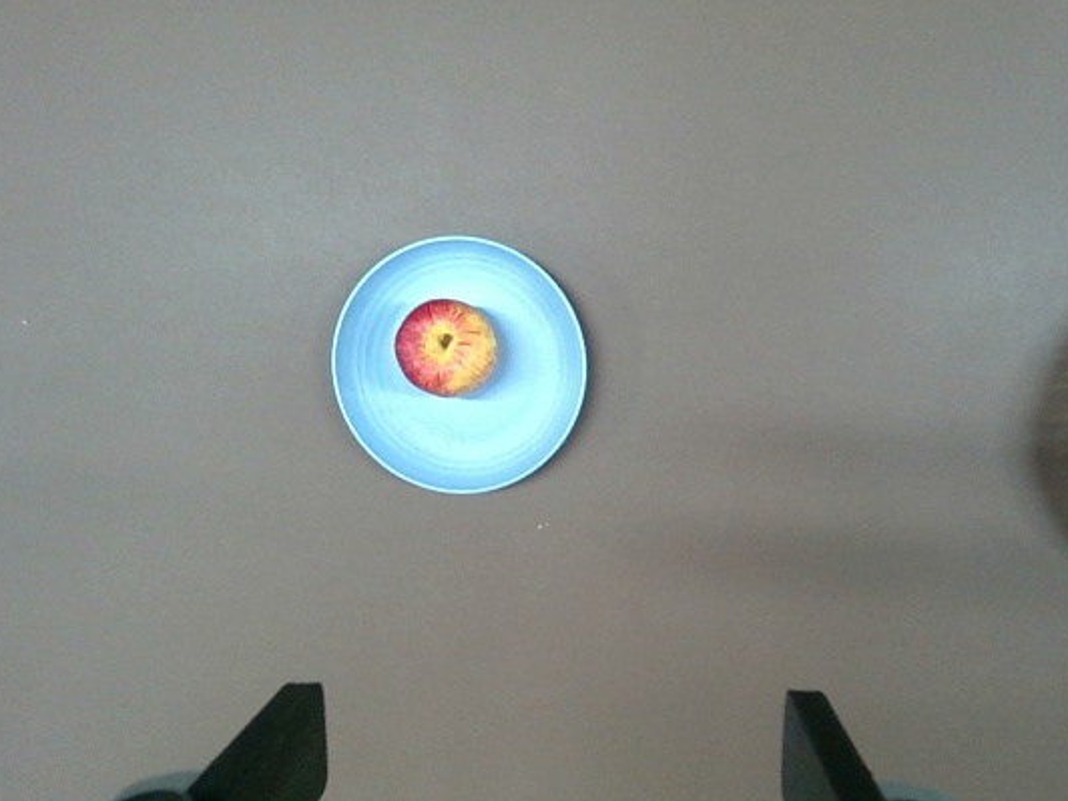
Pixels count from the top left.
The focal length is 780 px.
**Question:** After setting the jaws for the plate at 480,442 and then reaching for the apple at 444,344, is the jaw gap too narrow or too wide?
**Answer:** Too wide

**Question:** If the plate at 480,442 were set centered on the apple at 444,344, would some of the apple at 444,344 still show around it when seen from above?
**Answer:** No

